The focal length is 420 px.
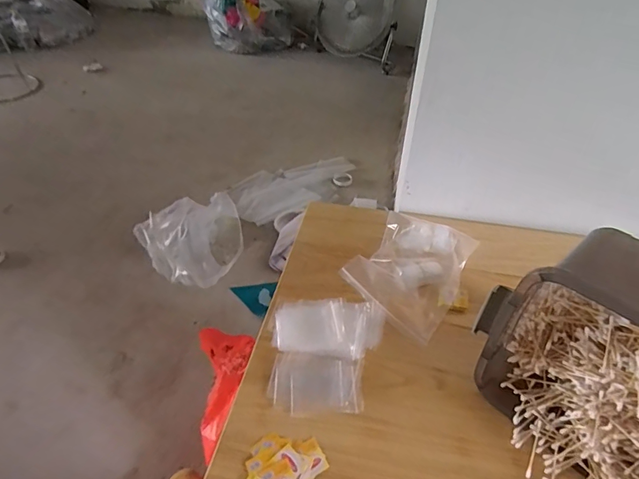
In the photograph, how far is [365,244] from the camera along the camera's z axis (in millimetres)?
803

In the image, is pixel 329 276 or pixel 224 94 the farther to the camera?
pixel 224 94

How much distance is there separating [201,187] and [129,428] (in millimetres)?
999

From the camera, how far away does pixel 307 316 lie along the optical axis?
674 millimetres

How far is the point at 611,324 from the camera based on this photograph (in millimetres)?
498

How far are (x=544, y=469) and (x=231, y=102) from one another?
200.1 centimetres

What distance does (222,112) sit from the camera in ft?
6.76

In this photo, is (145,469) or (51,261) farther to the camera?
(51,261)

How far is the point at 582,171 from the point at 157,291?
1289 mm

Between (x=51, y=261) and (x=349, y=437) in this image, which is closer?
(x=349, y=437)

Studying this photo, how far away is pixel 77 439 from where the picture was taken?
1095mm

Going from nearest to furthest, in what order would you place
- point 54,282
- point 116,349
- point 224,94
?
1. point 116,349
2. point 54,282
3. point 224,94

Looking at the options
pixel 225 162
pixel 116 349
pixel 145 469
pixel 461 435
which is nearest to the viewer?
pixel 461 435

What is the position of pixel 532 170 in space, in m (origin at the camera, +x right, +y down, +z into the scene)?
(0.415, -0.136, 0.794)

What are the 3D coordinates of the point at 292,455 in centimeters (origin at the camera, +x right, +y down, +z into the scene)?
(-3.4, 27.7, 54.6)

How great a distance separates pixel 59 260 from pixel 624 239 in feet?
5.47

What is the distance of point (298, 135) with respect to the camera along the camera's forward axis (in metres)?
2.06

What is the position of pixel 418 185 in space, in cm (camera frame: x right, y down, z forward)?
(20.3, -11.0, 84.8)

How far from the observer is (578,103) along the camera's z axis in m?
0.73

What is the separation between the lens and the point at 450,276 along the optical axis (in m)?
0.73

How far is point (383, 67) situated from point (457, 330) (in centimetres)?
238.8

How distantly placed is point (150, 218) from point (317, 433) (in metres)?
1.03

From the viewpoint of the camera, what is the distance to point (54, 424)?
3.714 feet
